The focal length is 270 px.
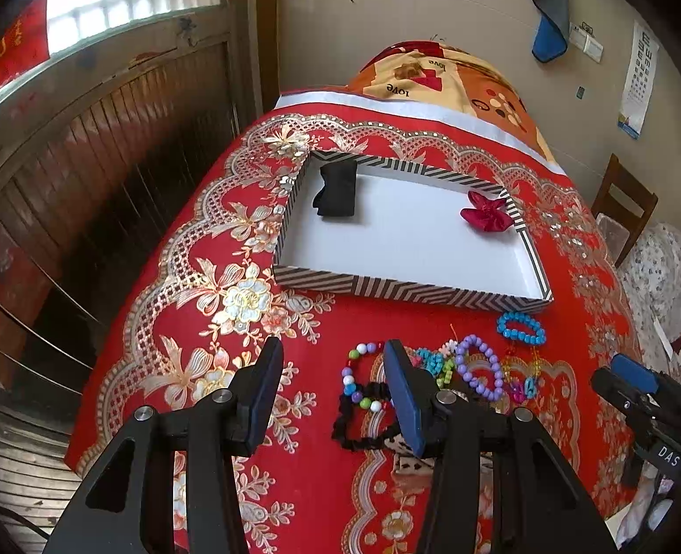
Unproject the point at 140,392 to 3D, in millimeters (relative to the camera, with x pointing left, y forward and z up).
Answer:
(196, 196, -113)

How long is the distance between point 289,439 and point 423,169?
0.392 meters

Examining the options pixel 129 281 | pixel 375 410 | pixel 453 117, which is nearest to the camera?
pixel 375 410

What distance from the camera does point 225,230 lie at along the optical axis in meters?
0.320

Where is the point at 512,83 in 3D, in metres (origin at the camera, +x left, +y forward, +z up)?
(-0.538, 0.555, 0.602)

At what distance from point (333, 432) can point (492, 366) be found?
0.171 m

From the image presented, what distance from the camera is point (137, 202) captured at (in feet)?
1.193

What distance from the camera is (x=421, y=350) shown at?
23.8cm

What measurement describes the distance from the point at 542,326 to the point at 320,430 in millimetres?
292

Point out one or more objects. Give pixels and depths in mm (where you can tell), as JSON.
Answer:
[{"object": "black scrunchie", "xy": [338, 192], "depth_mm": 329}, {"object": "multicoloured bead bracelet", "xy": [348, 381]}, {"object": "blue bead bracelet", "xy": [521, 328]}, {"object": "purple bead bracelet", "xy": [495, 371]}, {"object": "striped tray", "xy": [406, 293], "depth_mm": 262}, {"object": "red scrunchie", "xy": [486, 211], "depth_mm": 354}]

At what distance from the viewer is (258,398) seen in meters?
0.078

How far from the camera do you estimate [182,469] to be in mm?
162

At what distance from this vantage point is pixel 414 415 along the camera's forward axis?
73 mm

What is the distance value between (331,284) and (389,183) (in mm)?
218

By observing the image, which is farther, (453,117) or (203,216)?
(453,117)

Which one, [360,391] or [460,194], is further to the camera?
[460,194]

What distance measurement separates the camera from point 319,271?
0.246 m

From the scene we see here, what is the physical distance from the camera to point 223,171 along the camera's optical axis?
39.2 centimetres
